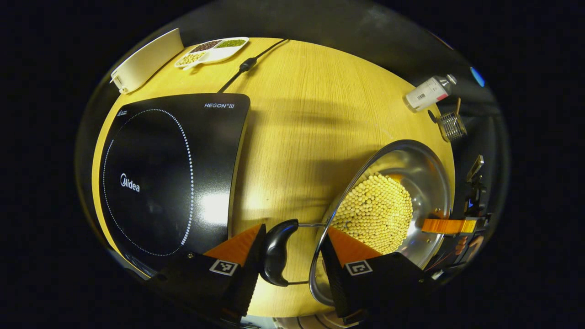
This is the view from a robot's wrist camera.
Tell me the distance from the viewpoint to point (364,227).
A) 15 centimeters
B) 7 centimeters
C) 4 centimeters
D) 10 centimeters
A
Tell me the distance from the viewpoint to point (382,164).
A) 68 centimeters
B) 33 centimeters
C) 16 centimeters
D) 137 centimeters
C
Tell me the distance from the viewpoint to point (295,113).
A) 19 centimeters
B) 61 centimeters
C) 41 centimeters
D) 28 centimeters
A
Tell me the distance from the viewpoint to point (233,190).
A) 31 centimeters
B) 12 centimeters
C) 19 centimeters
D) 50 centimeters
B
Tell me the distance from the viewpoint to point (343,173).
A) 18 centimeters
B) 37 centimeters
C) 73 centimeters
A
Tell me the distance from the viewpoint to point (192,192).
A) 11 centimeters
B) 23 centimeters
A
